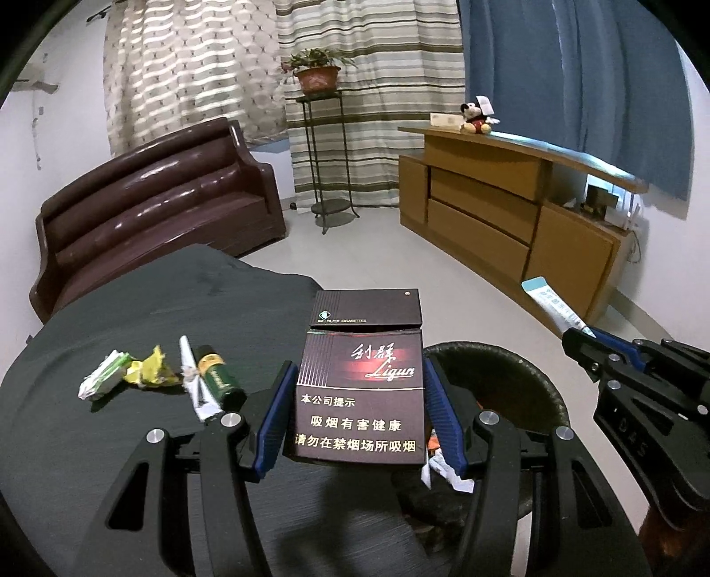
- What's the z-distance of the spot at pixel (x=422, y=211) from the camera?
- 57.5 in
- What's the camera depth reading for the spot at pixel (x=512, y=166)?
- 30.8 in
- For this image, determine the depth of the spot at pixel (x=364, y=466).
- 3.3 in
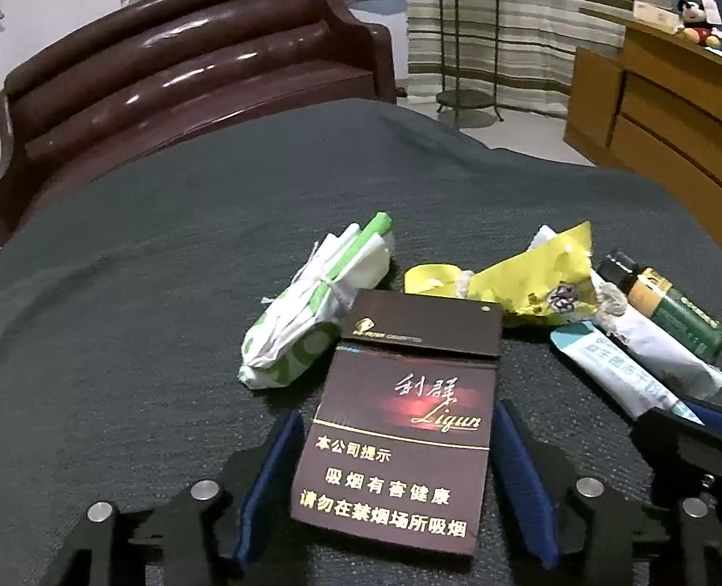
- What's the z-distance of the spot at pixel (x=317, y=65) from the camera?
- 61.5 in
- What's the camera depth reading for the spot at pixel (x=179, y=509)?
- 2.6 in
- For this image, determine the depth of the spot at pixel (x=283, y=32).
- 62.0 in
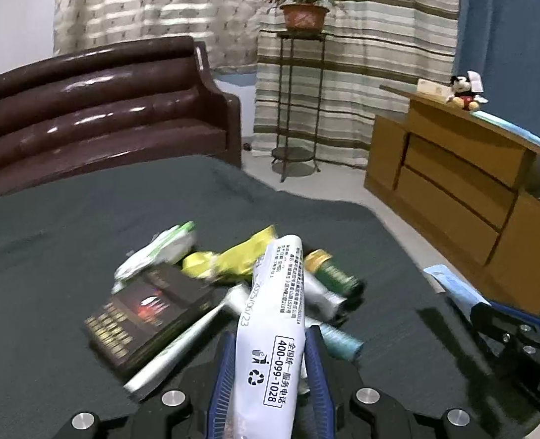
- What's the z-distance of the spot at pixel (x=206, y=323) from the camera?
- 7.2 in
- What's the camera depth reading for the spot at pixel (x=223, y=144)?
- 68.2 in
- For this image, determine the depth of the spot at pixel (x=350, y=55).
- 69.7 in
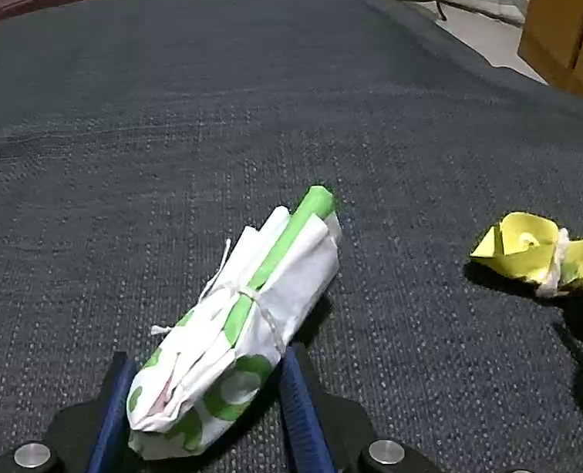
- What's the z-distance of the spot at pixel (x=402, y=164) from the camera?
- 7.6 in
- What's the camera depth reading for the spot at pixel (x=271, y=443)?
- 4.6 in
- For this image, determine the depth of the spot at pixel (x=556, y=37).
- 51.2 in
